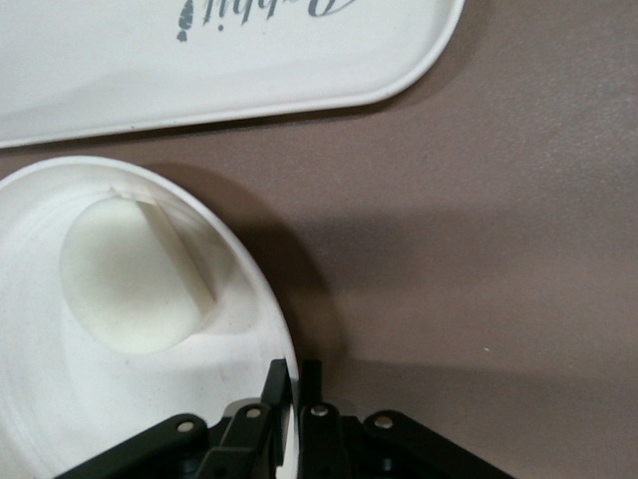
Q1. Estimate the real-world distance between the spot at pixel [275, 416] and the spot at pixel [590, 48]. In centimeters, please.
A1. 14.9 centimeters

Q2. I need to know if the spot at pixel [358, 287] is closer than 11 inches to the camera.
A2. yes

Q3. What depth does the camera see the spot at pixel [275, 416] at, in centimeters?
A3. 12.3 centimeters

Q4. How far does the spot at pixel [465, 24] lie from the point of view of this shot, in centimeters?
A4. 12.7 centimeters

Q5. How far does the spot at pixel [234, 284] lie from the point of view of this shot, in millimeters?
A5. 163 millimeters

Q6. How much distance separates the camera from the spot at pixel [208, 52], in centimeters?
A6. 15.1 centimeters

